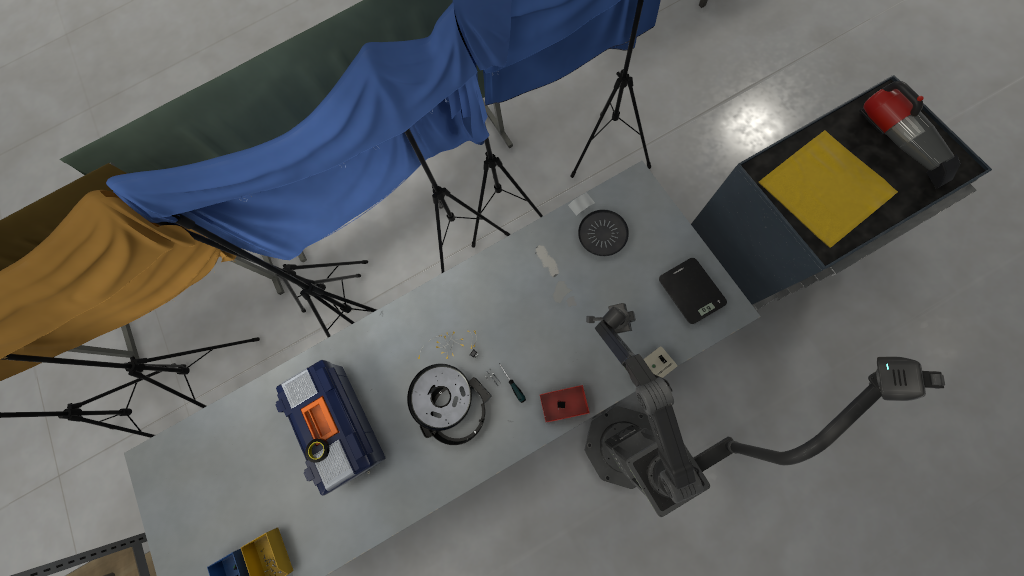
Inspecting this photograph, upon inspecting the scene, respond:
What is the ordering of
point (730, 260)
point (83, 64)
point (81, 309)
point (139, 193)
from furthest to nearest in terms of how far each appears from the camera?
point (83, 64)
point (730, 260)
point (81, 309)
point (139, 193)

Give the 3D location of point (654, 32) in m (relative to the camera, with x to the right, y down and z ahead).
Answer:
(0.948, -1.699, 2.866)

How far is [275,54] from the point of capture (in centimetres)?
158.9

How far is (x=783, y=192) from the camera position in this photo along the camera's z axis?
1504 millimetres

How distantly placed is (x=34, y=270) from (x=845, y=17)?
418.4 cm

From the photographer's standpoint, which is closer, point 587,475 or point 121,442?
point 587,475

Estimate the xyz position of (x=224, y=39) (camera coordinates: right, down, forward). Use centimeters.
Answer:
(-212.9, -184.1, 319.2)

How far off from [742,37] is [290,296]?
10.835ft

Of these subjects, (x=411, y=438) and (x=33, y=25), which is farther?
(x=33, y=25)

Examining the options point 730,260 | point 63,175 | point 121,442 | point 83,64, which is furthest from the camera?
point 83,64

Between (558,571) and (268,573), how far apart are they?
1.296 metres

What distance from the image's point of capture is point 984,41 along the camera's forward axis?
2.633 m

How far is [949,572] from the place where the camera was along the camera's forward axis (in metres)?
1.973

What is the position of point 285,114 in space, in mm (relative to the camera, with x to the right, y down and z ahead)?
(-947, -725, 1801)

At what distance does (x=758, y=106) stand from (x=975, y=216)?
129.2 centimetres

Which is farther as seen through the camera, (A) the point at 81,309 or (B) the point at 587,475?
(B) the point at 587,475

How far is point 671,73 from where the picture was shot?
2774mm

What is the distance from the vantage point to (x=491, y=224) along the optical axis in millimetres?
2390

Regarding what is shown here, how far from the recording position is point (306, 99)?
1798 millimetres

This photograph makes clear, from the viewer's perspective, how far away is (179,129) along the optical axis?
1.635 meters

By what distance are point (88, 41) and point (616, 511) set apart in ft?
16.302

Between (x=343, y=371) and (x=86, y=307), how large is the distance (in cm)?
83.2

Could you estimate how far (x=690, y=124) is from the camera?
8.758 feet
